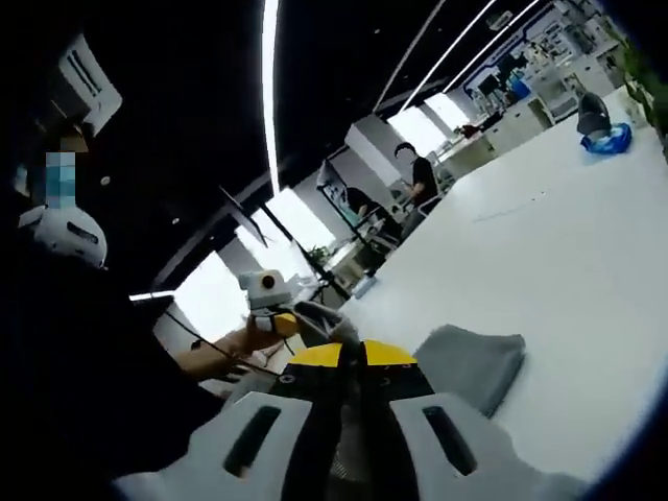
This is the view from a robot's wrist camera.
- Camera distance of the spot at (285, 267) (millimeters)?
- 4630 mm.
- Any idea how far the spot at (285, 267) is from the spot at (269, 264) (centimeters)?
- 35.4 cm.
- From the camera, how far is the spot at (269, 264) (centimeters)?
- 457.5 cm.
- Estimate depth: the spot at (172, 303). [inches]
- 149.7 in.
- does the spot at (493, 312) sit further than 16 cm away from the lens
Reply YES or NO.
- YES.
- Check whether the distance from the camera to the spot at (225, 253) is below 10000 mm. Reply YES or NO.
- YES.
